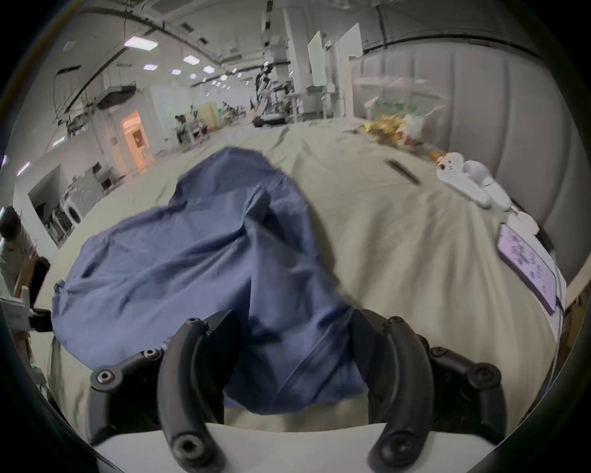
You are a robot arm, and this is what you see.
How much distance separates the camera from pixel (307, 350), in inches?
~3.8 inches
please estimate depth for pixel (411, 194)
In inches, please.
~8.5 inches
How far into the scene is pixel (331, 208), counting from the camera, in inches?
~8.4 inches
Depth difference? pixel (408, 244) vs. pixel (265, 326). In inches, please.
~1.9 inches
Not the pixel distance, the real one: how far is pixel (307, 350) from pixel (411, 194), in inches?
~9.6 inches
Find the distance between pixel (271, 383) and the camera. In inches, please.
~3.4 inches
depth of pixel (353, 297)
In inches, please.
~5.1 inches
